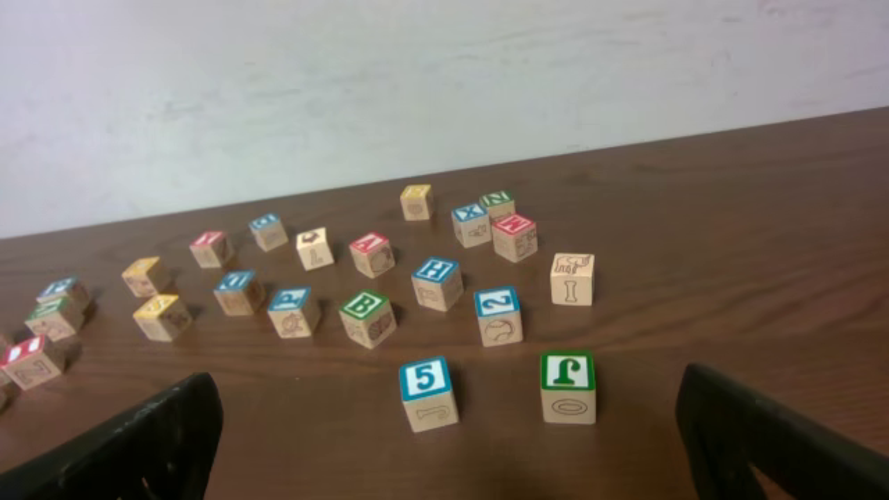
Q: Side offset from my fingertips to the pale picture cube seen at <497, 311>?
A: That's 39 mm to the right.
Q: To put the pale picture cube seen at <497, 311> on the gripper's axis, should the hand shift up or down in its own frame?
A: Shift down.
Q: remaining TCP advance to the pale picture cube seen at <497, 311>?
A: 199 mm or so.
